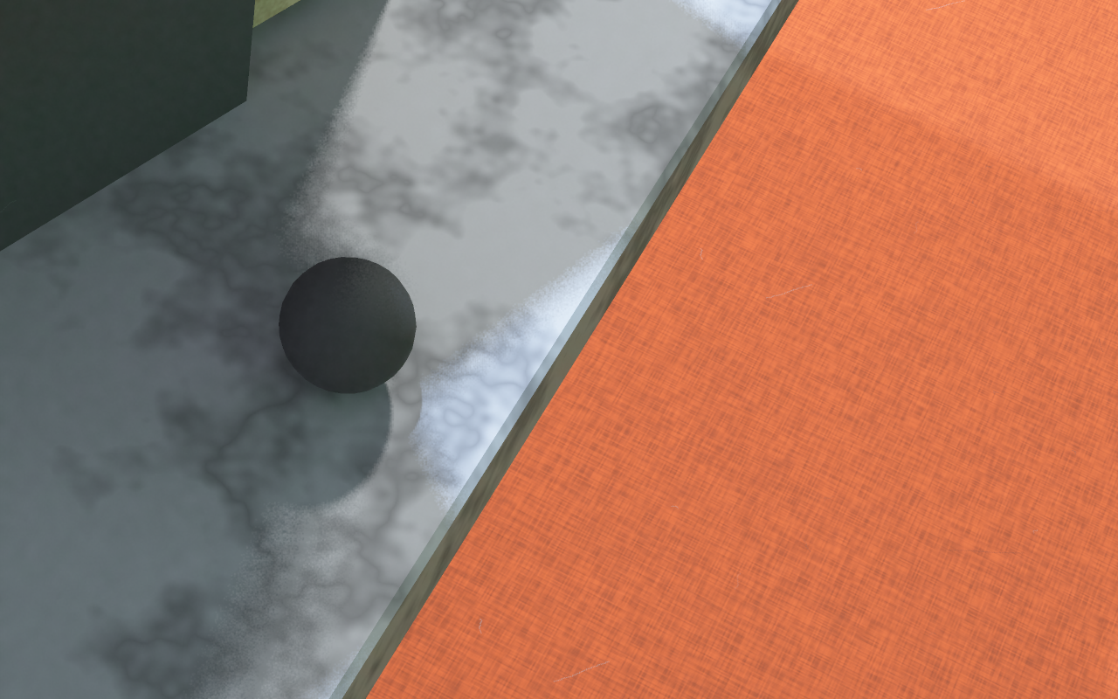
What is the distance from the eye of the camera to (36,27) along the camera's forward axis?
466 millimetres

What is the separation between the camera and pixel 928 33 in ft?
5.200

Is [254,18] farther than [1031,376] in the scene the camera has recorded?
No

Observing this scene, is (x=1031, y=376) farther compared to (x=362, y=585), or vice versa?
(x=1031, y=376)

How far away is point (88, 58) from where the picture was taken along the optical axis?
1.603ft

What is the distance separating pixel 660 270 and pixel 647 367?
8.1 centimetres

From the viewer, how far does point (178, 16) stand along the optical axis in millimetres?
505

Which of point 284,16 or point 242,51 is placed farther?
point 284,16

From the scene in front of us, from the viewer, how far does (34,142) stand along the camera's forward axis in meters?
0.493

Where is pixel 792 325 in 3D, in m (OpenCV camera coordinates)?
(0.150, -0.015, 1.391)

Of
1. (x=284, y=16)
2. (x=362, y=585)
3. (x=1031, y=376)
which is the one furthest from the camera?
(x=1031, y=376)

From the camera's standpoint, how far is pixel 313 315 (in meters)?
0.482

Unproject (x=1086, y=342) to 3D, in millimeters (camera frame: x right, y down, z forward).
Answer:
(348, -5, 1426)

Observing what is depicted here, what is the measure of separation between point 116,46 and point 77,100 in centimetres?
1.5

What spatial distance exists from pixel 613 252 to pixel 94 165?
0.424 feet

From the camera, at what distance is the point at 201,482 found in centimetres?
48.2

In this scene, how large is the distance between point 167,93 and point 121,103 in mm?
16

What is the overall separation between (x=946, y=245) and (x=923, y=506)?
0.715 feet

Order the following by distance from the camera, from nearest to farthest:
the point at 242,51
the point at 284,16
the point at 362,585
1. the point at 362,585
2. the point at 242,51
3. the point at 284,16

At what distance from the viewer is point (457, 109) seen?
1.854 feet

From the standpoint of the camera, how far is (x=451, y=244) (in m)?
0.537

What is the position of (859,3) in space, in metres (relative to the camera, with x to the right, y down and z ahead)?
(0.221, -0.255, 1.592)

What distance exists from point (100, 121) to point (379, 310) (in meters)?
0.085
